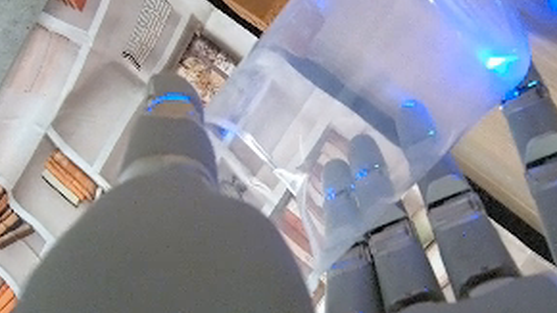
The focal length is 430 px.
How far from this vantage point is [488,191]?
0.615 meters

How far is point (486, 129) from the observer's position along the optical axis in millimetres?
328

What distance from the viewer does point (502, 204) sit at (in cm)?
63.8

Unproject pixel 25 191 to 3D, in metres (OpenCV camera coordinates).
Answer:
(-0.528, 0.072, 0.929)

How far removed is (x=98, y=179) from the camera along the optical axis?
33.96 inches

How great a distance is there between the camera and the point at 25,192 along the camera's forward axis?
928 mm

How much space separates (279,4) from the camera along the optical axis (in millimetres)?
365

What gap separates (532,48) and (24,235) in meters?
0.984

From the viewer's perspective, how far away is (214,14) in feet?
2.647

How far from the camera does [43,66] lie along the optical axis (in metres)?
0.908

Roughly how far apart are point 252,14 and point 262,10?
0.011 meters

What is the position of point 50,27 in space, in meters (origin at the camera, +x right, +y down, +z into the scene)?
(-0.440, -0.226, 0.886)

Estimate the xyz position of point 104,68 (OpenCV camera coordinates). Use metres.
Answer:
(-0.347, -0.159, 0.904)

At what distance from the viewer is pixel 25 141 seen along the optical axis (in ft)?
3.114
